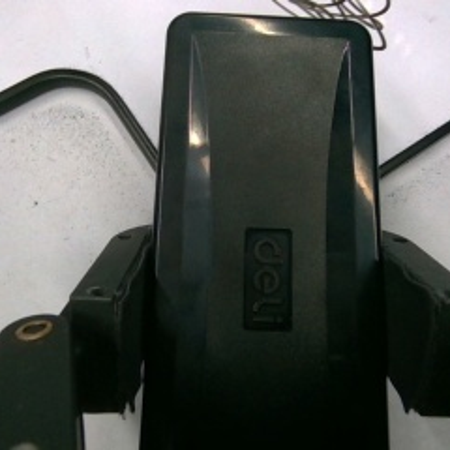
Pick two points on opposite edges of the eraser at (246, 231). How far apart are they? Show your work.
Real size ≈ 4.1 cm
Edge pixels: (156, 231), (377, 233)
Size in pixels = √((377 - 156)² + (233 - 231)²) = 221 px
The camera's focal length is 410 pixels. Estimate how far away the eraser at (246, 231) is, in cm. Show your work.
Depth = focal length · real size / size in pixels = 410 · 4.1 / 221 = 7.6 cm
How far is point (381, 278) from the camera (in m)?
0.073
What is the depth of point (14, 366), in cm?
5.1
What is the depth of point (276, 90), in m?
0.080
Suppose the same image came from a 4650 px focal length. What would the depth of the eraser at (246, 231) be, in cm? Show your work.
Depth = focal length · real size / size in pixels = 4650 · 4.1 / 221 = 86.3 cm
